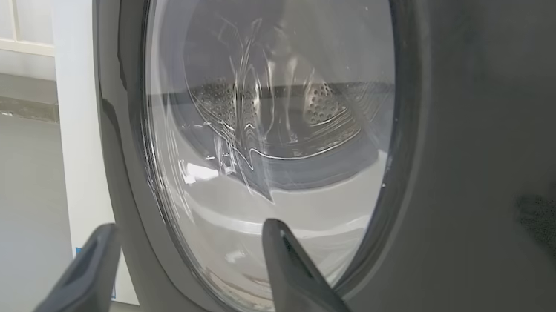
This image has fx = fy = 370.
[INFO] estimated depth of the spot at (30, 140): 1.032m.
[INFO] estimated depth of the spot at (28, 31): 1.125m.
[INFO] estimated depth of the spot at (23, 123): 1.119m.
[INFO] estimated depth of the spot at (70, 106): 0.427m.
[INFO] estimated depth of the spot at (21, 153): 0.965m.
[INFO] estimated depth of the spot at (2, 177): 0.841m.
